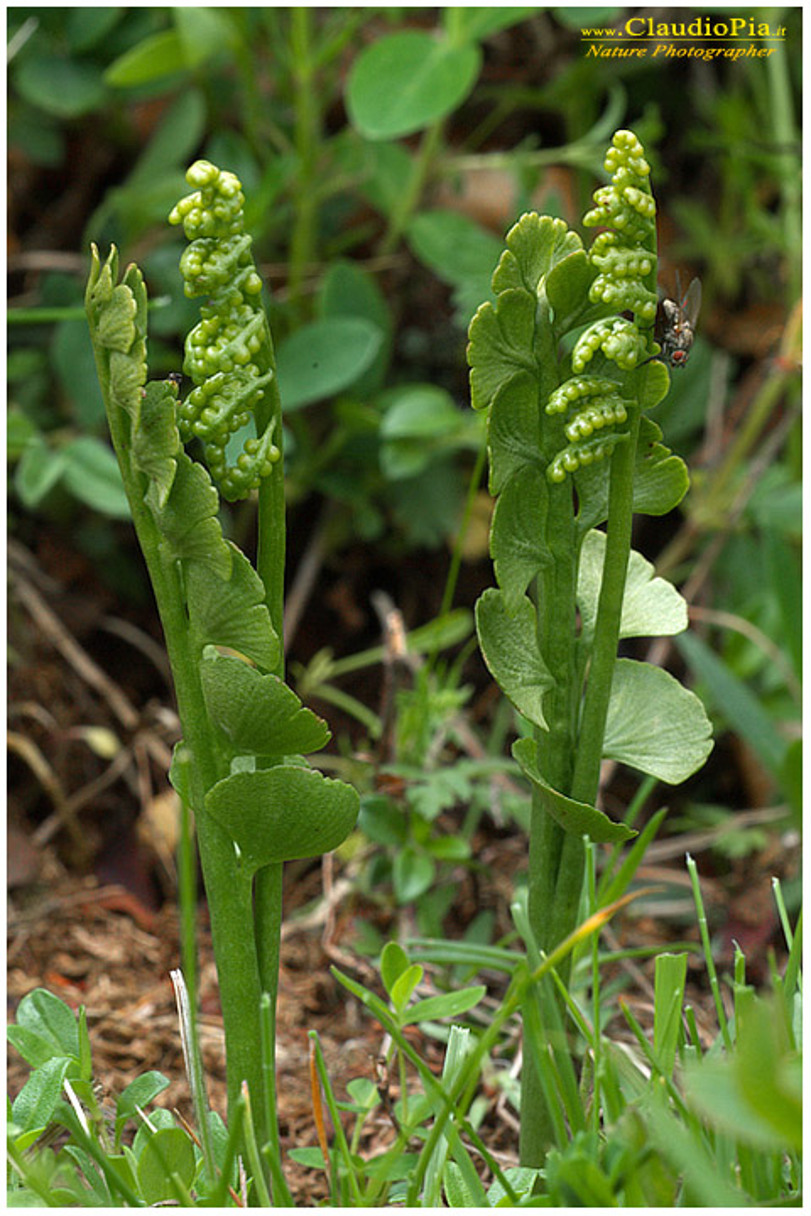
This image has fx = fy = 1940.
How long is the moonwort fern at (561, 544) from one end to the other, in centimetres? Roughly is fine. Best guess, 8cm.
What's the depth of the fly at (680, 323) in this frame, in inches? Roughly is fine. 6in.
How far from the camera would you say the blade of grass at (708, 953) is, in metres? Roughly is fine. It's about 0.15m away.
